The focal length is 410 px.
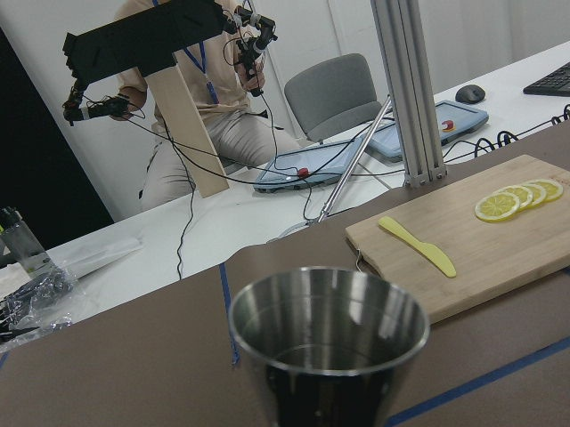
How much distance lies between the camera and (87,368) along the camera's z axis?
1.979ft

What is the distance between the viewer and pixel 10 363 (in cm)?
68.0

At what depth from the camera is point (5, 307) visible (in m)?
0.981

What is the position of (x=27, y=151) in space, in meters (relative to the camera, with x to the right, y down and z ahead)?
(-1.381, -0.343, 2.208)

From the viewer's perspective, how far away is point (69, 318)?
90.1 cm

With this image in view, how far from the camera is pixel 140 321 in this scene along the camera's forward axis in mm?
663

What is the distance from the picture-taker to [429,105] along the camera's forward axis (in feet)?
2.200

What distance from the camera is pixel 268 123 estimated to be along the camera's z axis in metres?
1.574

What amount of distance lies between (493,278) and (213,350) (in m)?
0.361

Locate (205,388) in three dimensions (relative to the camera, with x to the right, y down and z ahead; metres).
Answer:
(-0.097, 0.209, 0.500)

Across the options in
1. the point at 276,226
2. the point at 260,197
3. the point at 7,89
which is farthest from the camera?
the point at 7,89

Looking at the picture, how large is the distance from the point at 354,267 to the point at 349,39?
7.493 ft

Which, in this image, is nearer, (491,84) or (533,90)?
(533,90)

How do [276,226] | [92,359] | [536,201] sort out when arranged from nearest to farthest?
[536,201], [92,359], [276,226]

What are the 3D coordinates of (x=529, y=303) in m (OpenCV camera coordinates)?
(0.267, 0.097, 0.453)

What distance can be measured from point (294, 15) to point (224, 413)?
240.1 cm

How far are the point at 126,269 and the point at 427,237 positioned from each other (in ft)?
2.579

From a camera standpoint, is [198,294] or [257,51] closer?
[198,294]

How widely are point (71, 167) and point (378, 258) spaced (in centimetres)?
219.2

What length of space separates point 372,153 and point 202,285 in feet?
2.259

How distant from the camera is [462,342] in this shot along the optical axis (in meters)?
0.440

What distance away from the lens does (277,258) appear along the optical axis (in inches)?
27.12

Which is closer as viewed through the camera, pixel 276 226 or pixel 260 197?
pixel 276 226
